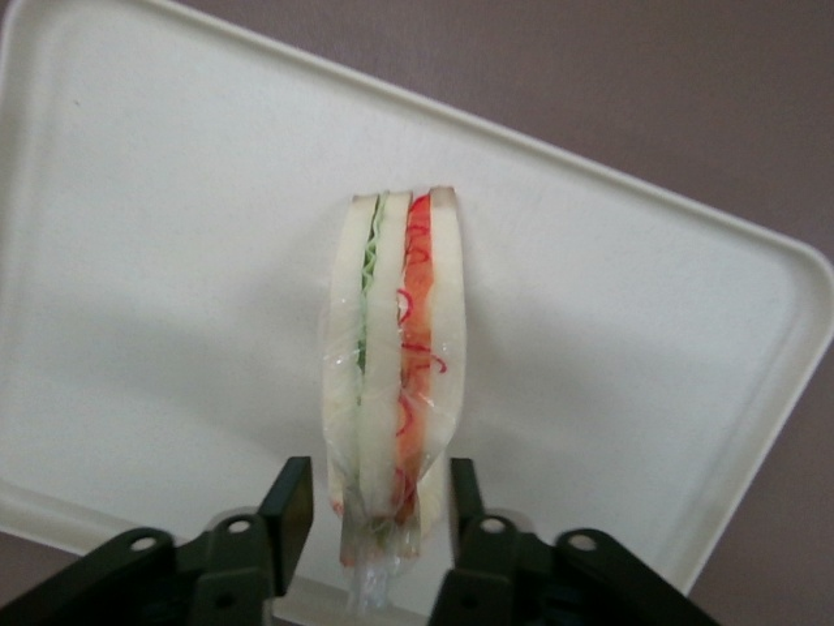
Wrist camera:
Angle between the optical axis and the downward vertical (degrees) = 12
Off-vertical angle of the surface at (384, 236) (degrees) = 30
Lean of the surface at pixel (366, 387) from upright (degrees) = 55
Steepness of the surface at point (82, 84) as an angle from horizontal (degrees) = 1
